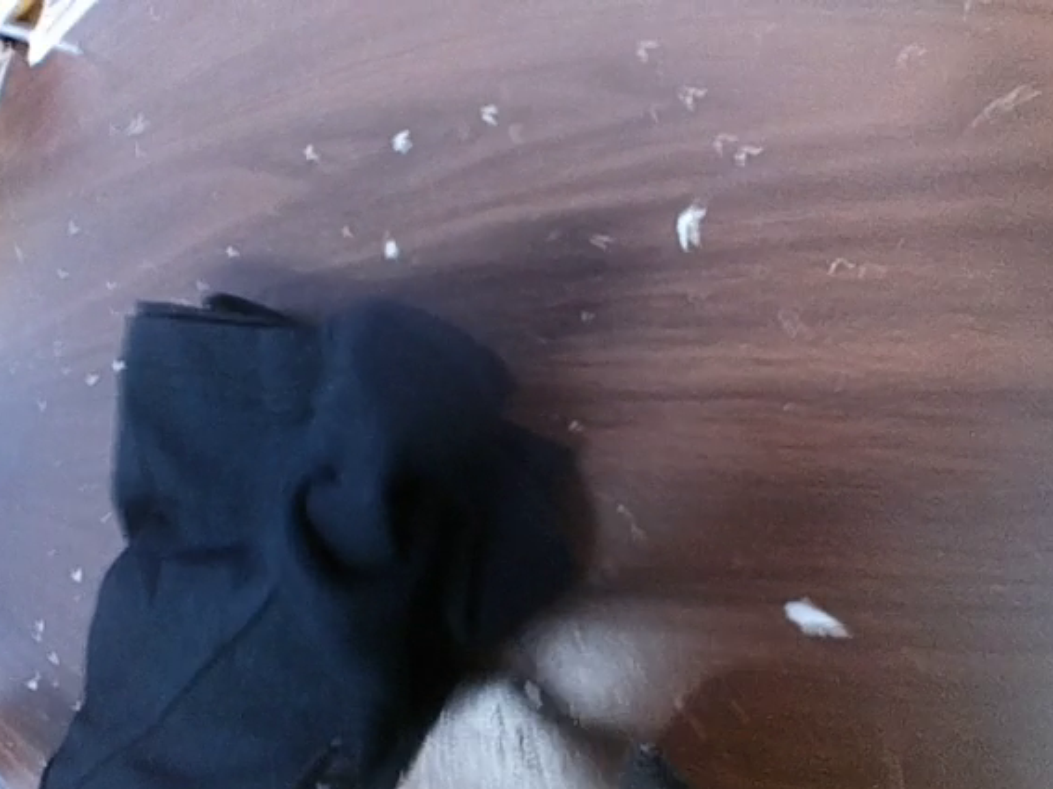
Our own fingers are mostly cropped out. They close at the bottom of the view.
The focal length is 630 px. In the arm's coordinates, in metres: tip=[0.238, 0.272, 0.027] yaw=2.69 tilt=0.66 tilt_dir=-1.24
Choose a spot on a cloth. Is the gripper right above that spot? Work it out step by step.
Cloth: at (340, 518)
Going straight down, the gripper lands at: (542, 732)
Error right in the image ≈ -0.033 m
Error up in the image ≈ 0.042 m
Image right, in the arm's axes = (cos(yaw), sin(yaw)) = (cos(2.69), sin(2.69)) = (-0.900, 0.436)
Image up, in the arm's axes = (-sin(yaw), cos(yaw)) = (-0.436, -0.900)
Move = error right × image right + error up × image up = -0.033 × (-0.900, 0.436) + 0.042 × (-0.436, -0.900) = (0.011, -0.052) m
Goal = tip + move = (0.238, 0.272) + (0.011, -0.052) = (0.249, 0.220) m
Distance to move = √(0.011² + (-0.052)²) = 0.053 m
Lined up (within 0.02 m)? 0.053 ≥ 0.02, so no
